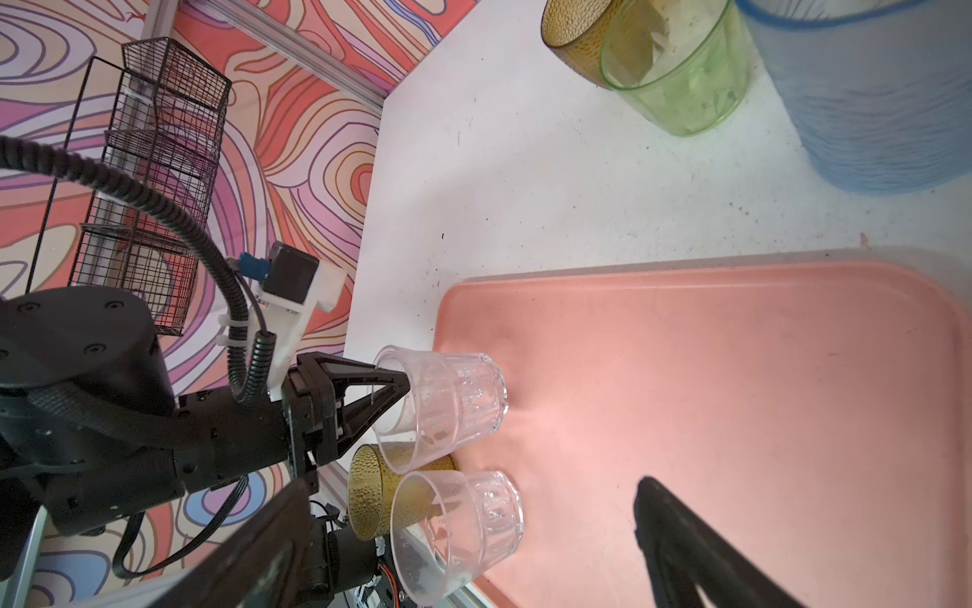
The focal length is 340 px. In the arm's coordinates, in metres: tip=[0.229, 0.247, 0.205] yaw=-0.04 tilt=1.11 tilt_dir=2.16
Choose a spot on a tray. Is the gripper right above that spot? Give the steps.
Tray: at (737, 394)
Spot straight below the gripper: (696, 460)
Error right in the picture ≈ 0.029 m
Error up in the picture ≈ 0.035 m
Picture right, in the arm's axes = (cos(yaw), sin(yaw)) = (cos(-0.04), sin(-0.04)) = (0.999, -0.040)
Picture up, in the arm's axes = (-sin(yaw), cos(yaw)) = (0.040, 0.999)
Move = error right × picture right + error up × picture up = 0.029 × (0.999, -0.040) + 0.035 × (0.040, 0.999) = (0.030, 0.034) m
Target = tip + move = (0.229, 0.247) + (0.030, 0.034) = (0.259, 0.281) m
Distance to move = √(0.030² + 0.034²) = 0.045 m
Lined up (within 0.02 m)? 0.045 ≥ 0.02, so no
